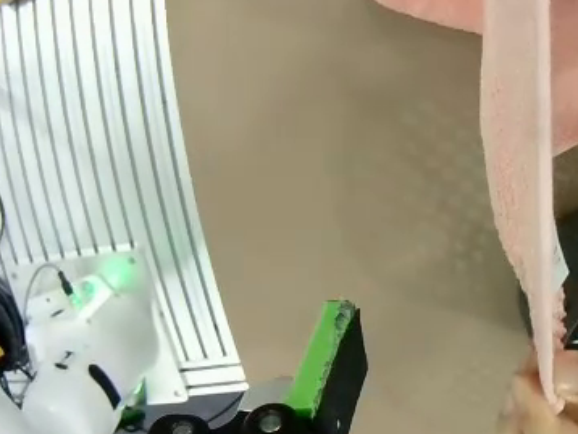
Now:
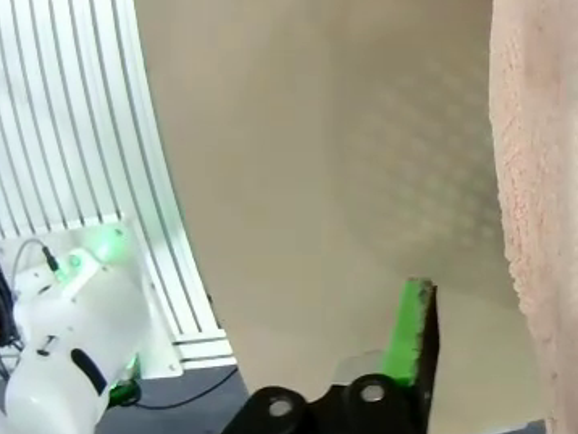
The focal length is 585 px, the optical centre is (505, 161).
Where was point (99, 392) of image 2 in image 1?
[113, 406]
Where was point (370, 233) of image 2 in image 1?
[373, 256]
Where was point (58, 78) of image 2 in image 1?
[79, 113]
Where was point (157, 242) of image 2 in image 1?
[168, 272]
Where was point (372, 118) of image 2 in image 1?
[376, 152]
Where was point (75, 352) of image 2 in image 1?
[92, 367]
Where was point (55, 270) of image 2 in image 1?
[70, 294]
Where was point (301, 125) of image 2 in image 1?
[313, 157]
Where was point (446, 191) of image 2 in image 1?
[441, 218]
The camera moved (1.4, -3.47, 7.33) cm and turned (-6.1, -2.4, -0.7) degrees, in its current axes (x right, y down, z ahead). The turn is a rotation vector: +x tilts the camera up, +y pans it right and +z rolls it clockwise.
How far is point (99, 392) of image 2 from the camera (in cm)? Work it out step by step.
In image 1: (113, 406)
Lens distortion: too large to triangulate
Depth ≈ 48.9 cm
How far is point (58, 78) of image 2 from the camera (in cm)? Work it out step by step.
In image 1: (79, 113)
Lens distortion: too large to triangulate
Depth ≈ 55.2 cm
